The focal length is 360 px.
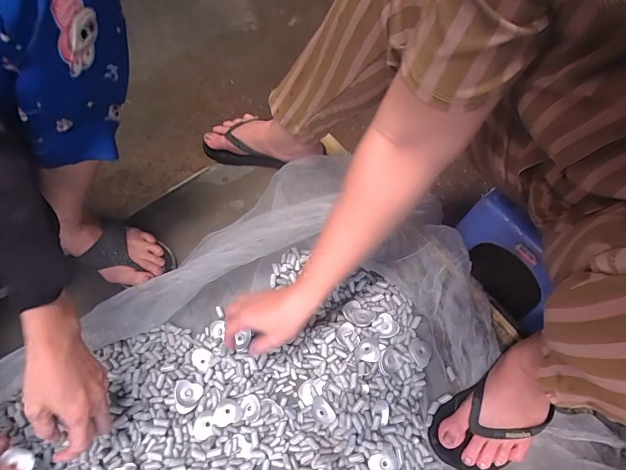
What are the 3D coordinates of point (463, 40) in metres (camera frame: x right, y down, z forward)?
(0.099, -0.126, 0.243)

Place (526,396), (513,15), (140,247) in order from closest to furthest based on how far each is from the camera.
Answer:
(513,15) < (526,396) < (140,247)

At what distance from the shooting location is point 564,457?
0.401 metres

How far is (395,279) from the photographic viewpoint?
0.545m

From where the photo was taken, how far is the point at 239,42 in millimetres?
1076

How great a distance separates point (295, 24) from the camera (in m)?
1.169

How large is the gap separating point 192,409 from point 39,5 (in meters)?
0.460

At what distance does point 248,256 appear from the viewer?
52.3cm

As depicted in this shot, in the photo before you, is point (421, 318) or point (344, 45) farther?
point (421, 318)

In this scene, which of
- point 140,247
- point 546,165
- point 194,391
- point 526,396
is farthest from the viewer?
point 140,247

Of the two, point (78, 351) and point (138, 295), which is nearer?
point (78, 351)

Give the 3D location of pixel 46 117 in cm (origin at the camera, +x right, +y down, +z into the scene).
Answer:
(-28.2, -12.2, 40.4)

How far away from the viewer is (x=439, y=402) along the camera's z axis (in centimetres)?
47.1

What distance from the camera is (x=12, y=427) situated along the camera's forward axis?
0.485 meters

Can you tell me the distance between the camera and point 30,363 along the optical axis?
36.6 centimetres

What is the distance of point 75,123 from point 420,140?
37.3 centimetres

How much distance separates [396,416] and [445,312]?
0.505ft

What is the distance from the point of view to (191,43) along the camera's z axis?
3.544ft

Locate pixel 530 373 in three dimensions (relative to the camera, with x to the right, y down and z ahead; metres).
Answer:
(0.268, 0.172, 0.417)

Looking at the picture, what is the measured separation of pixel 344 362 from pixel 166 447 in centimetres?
24.8

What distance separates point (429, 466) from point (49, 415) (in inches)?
17.30

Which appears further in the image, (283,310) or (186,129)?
(186,129)

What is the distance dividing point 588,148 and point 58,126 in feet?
1.639
